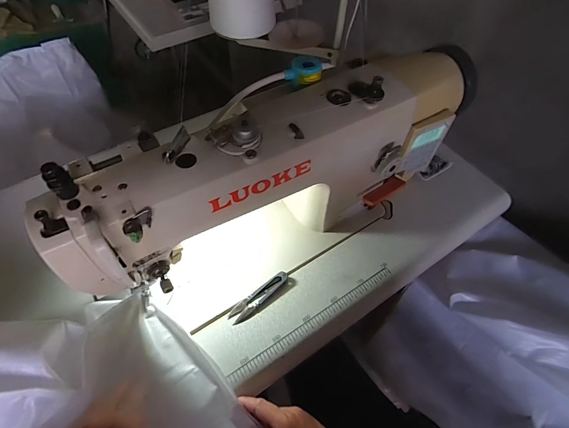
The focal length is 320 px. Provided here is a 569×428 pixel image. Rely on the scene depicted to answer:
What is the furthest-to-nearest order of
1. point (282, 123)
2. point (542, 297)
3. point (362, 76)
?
point (542, 297), point (362, 76), point (282, 123)

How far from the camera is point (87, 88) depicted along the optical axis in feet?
4.60

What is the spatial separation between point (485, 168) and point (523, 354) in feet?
2.38

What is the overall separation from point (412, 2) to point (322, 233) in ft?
2.34

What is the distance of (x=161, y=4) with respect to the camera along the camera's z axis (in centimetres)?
106.4

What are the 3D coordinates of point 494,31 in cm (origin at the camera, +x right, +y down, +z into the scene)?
(44.9, -39.0, 69.0)

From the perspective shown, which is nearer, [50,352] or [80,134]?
[50,352]

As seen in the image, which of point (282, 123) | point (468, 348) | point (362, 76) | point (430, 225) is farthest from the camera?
point (468, 348)

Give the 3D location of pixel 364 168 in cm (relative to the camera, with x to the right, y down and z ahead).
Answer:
(12.0, -6.8, 48.3)

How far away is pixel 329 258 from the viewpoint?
0.53m

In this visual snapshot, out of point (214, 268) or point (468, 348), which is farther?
point (468, 348)

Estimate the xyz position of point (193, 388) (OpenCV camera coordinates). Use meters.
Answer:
(-0.115, 0.221, 0.409)

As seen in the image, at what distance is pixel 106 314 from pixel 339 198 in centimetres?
37.3

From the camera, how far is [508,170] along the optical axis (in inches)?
39.81

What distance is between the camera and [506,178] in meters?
1.04

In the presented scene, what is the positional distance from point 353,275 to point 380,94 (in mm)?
270

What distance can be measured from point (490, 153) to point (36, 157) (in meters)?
1.62

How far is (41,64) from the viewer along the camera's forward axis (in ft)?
4.71

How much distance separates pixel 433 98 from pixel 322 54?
1.169ft

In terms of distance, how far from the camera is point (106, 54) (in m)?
2.30

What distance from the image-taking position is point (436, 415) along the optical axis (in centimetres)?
67.7

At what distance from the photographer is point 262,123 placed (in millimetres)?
364

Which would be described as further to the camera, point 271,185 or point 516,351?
point 516,351
